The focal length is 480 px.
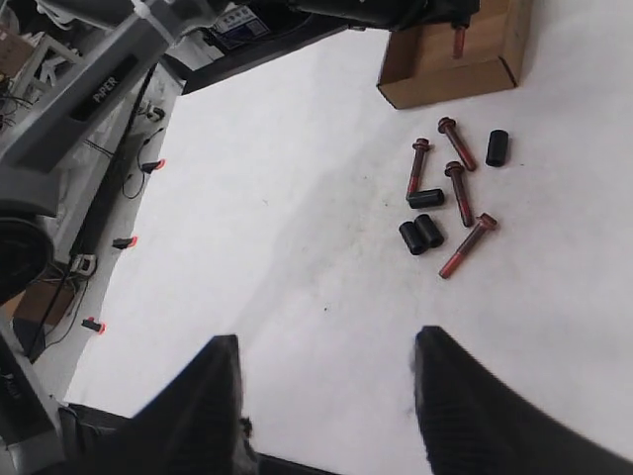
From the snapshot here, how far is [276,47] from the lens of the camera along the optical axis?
0.88 metres

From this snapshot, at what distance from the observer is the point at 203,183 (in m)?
0.83

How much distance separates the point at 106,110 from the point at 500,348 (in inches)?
16.04

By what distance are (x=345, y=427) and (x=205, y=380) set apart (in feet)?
1.40

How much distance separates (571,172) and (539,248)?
78 millimetres

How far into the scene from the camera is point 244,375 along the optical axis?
23.06 inches

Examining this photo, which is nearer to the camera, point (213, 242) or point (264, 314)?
point (264, 314)

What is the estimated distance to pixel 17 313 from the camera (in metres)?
2.38

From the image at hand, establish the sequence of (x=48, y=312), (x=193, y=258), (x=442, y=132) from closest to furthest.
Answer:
(x=442, y=132), (x=193, y=258), (x=48, y=312)

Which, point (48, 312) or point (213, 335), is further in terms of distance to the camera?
point (48, 312)

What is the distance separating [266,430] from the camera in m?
0.53

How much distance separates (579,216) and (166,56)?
153.2 cm

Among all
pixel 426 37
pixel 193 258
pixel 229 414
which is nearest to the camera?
pixel 229 414

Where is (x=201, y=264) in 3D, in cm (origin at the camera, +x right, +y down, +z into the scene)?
(-17.9, 7.2, 73.2)

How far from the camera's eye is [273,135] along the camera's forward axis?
2.502 ft

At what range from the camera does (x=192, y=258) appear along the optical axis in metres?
0.75

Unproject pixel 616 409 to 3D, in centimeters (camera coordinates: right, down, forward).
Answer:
(21.5, 14.0, 35.5)

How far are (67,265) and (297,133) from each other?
2.23m

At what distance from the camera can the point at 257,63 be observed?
894mm

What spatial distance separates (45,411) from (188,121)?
1.951 feet

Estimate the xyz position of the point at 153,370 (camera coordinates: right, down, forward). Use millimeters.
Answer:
(-236, 218, 692)

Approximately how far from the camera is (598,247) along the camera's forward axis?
408mm
